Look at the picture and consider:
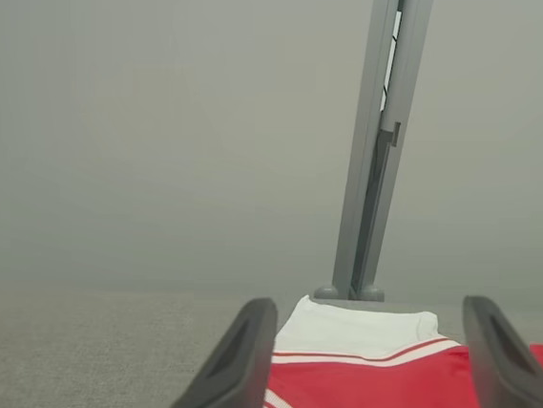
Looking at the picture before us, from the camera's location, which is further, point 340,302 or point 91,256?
point 91,256

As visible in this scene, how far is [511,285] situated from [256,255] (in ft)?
1.39

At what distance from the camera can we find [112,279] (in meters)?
0.72

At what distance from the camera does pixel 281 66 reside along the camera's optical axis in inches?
24.71

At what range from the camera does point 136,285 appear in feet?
2.38

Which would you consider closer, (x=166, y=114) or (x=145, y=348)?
(x=145, y=348)

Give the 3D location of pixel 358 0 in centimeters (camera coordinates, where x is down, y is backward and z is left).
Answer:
(-24.7, -60.3, -10.8)

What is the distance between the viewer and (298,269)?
2.353ft

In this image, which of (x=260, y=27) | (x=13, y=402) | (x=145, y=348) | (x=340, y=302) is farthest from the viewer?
(x=260, y=27)

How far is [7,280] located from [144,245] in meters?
0.19

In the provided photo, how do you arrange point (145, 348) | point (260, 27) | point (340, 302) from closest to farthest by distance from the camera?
point (145, 348) < point (340, 302) < point (260, 27)

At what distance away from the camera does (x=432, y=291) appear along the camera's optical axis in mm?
734

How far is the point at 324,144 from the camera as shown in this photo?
2.155 feet

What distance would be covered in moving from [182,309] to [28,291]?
127 millimetres

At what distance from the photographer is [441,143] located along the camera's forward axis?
662mm

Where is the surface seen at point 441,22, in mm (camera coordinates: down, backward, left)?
(-237, -615, -220)

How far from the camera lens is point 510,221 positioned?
0.69 m

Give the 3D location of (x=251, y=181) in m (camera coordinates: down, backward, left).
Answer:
(-0.030, -0.674, 0.024)

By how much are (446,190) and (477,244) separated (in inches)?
4.24

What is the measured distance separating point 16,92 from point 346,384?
0.55 meters

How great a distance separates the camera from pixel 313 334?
1.187ft

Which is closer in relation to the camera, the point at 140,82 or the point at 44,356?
the point at 44,356

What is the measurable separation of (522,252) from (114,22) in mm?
644
